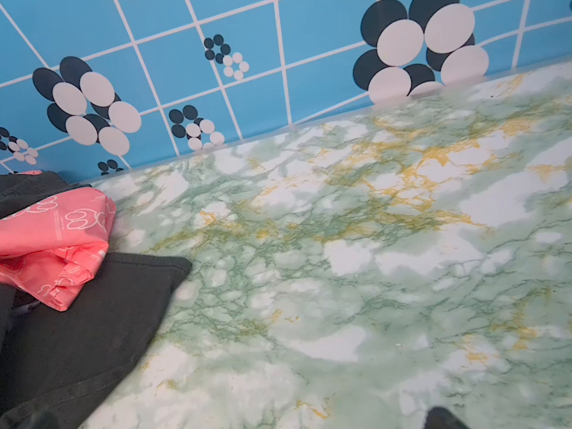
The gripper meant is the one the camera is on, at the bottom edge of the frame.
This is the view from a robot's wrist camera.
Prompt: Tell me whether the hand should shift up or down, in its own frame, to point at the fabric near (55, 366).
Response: Down

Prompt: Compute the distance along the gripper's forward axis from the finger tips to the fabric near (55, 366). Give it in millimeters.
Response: About 235 mm

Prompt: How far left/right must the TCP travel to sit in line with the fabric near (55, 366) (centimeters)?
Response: 19.6 cm left

